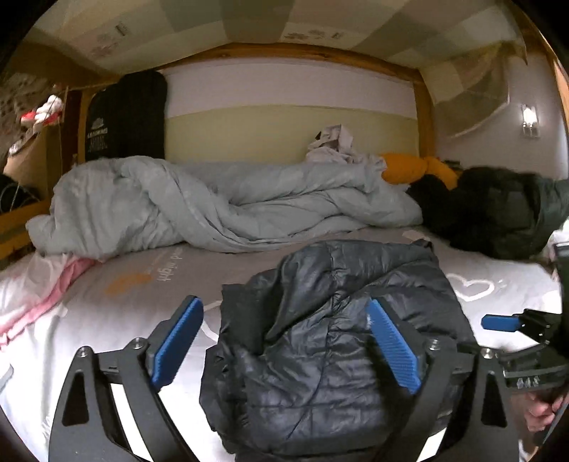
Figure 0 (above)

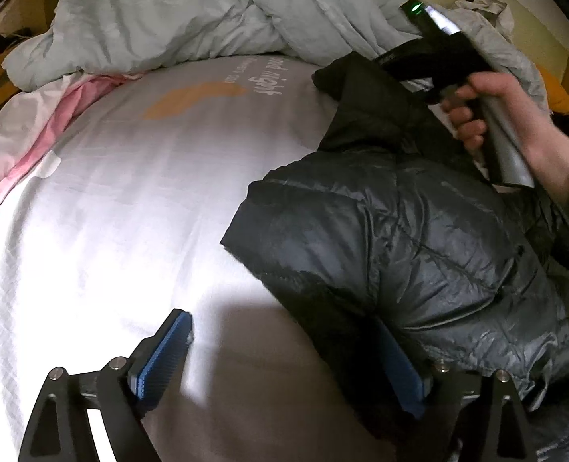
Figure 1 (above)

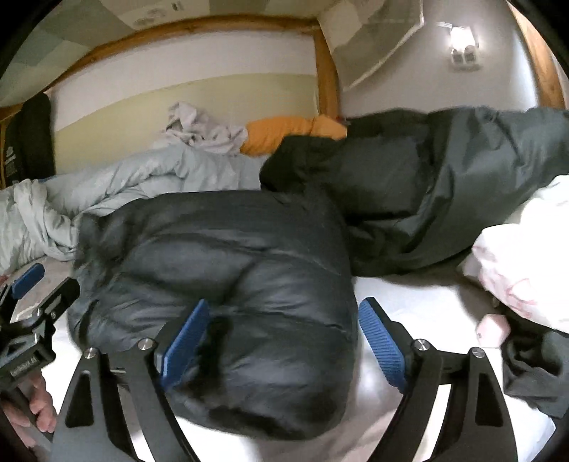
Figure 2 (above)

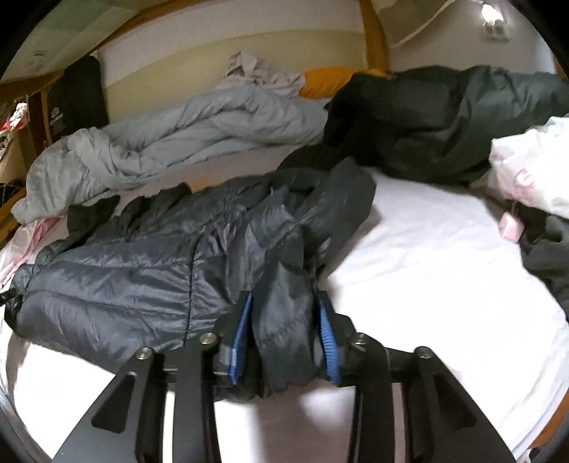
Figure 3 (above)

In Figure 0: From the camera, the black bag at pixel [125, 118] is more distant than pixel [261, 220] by 0.116 meters.
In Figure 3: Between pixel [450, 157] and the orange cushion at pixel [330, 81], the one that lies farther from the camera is the orange cushion at pixel [330, 81].
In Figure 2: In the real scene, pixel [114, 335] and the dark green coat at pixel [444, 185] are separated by 0.301 meters, point to point.
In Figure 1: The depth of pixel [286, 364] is 0.094 meters.
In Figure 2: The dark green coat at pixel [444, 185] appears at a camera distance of 0.167 meters.
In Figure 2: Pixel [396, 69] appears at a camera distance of 0.510 meters.
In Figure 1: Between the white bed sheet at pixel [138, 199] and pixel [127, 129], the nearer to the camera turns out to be the white bed sheet at pixel [138, 199].
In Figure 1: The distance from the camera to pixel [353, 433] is 0.074 meters.
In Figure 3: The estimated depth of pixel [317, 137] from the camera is 0.668 meters.
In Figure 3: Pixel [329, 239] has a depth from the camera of 0.175 meters.
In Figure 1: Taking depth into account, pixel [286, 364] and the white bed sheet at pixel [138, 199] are 0.137 meters apart.
